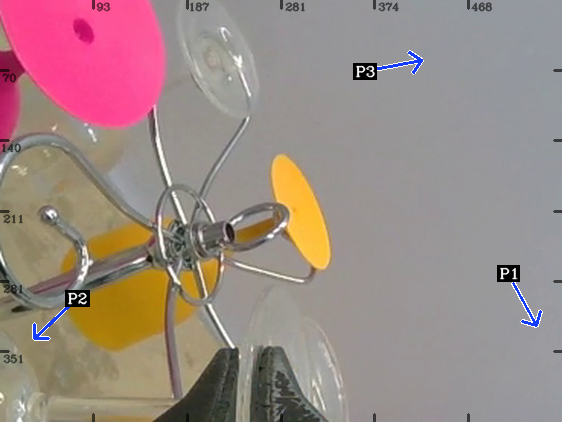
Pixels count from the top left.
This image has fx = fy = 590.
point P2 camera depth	57.5cm
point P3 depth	63.4cm
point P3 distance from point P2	48.6cm
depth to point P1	79.9cm
